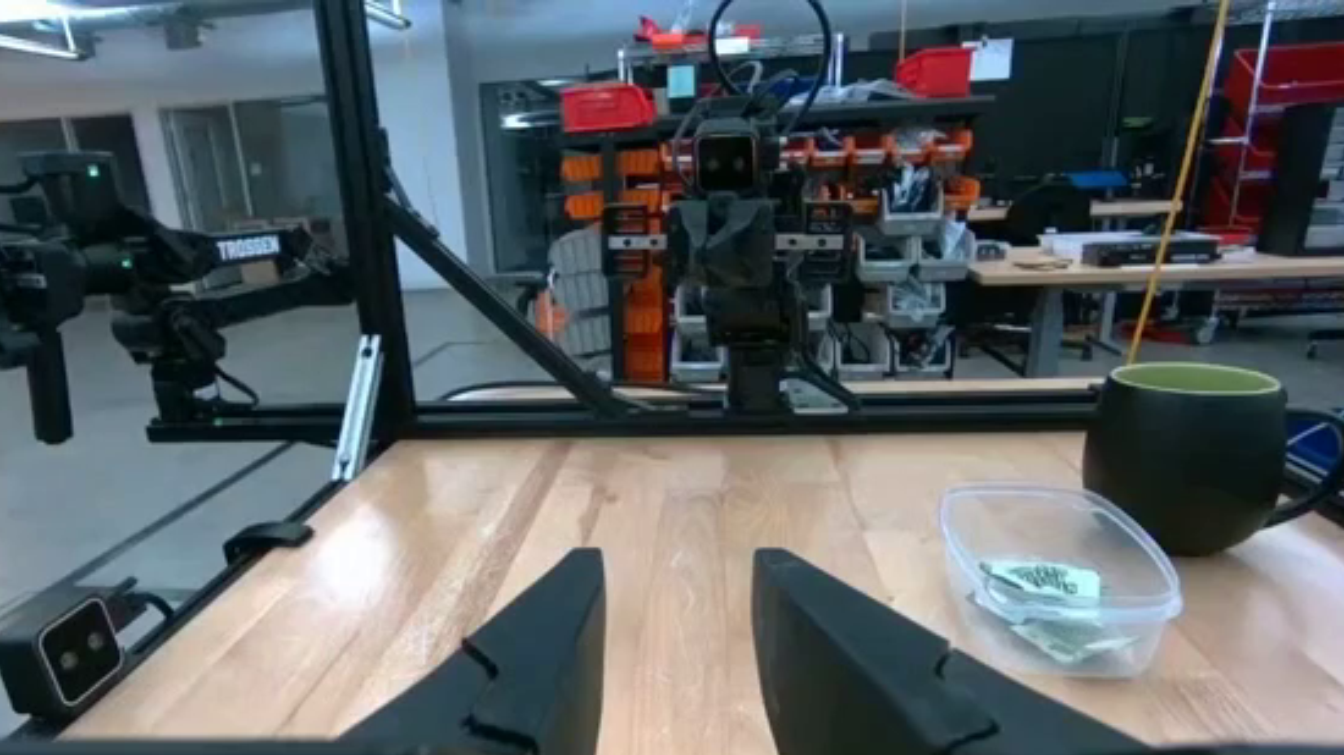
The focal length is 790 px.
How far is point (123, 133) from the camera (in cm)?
447.7
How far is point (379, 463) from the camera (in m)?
0.729
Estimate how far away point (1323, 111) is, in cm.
184.0
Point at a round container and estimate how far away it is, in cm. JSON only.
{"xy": [1015, 524], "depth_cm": 52.7}
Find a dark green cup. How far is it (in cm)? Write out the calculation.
Pixel: (1188, 436)
Opposite edges: (1220, 367), (1220, 550)
Apparent span = 550 − 367 = 183 px
Physical span ≈ 11.2 cm
Distance from the camera = focal length × physical span / apparent span = 790 × 11.2 / 183 = 48.3 cm
